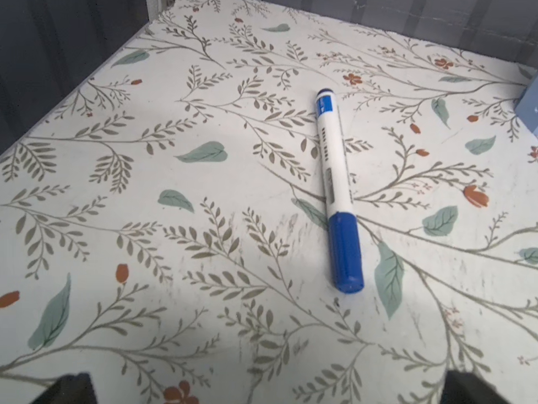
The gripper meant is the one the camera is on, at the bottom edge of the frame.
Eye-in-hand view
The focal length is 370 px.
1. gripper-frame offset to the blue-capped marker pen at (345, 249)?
Right by 0.043 m, down by 0.026 m, forward by 0.091 m.
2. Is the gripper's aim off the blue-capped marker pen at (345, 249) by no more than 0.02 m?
No.
